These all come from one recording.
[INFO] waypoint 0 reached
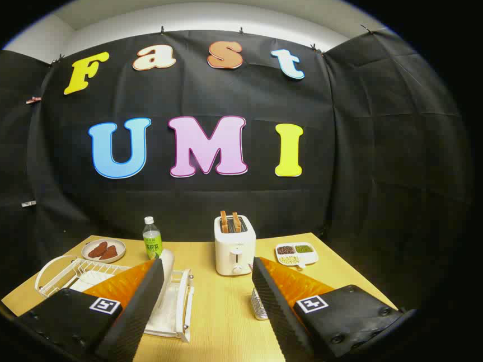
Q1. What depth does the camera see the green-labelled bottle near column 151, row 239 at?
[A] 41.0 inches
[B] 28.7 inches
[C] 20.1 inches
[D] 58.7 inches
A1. C

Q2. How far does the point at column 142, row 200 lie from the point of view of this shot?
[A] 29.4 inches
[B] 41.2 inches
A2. A

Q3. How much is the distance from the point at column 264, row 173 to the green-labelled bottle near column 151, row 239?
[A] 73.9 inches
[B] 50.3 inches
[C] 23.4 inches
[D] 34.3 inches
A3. C

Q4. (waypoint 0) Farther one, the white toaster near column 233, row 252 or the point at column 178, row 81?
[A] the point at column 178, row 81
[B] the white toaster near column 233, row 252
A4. A

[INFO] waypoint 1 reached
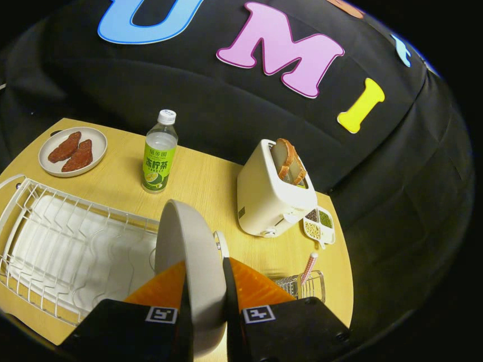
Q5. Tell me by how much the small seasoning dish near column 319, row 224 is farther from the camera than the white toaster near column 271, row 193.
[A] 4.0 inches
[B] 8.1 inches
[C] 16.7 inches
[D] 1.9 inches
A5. B

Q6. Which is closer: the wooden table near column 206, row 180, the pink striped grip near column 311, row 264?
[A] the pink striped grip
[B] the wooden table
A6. A

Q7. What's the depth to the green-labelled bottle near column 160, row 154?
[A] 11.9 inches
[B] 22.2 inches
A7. A

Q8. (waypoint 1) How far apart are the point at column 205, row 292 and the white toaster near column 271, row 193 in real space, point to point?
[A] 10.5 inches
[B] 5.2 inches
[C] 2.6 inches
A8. A

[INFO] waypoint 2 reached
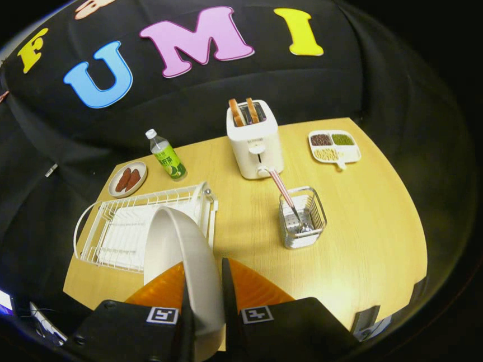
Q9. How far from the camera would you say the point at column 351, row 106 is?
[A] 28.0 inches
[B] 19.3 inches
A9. A

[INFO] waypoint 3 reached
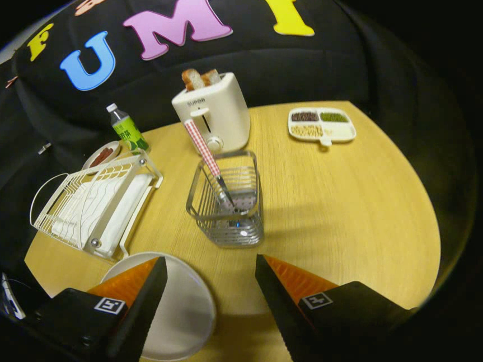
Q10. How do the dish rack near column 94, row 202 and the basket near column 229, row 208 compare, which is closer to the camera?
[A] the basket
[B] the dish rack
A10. A

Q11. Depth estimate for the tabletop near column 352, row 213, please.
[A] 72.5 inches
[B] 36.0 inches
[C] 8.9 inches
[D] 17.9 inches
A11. C

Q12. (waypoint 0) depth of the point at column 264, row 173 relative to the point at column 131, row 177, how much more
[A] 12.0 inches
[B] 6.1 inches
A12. B

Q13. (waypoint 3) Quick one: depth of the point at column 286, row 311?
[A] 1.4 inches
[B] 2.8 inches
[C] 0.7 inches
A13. B

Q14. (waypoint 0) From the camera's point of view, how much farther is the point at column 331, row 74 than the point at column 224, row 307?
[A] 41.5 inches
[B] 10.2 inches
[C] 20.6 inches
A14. C

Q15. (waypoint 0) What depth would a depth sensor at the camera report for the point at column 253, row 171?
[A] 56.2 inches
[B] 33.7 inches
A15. B

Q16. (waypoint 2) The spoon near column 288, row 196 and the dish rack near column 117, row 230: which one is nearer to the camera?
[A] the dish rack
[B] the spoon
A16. B

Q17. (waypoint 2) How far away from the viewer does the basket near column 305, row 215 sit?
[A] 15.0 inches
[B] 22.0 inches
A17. A

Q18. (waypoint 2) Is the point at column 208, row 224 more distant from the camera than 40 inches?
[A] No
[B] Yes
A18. A

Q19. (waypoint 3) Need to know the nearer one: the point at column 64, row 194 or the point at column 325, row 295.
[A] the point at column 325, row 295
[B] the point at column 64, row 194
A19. A

